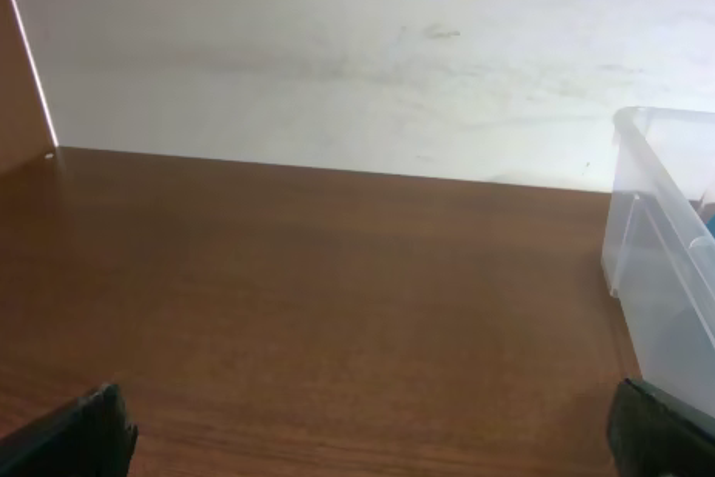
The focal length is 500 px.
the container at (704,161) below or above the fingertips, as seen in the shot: above
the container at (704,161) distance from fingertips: 17 in
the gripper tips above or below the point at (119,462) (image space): above
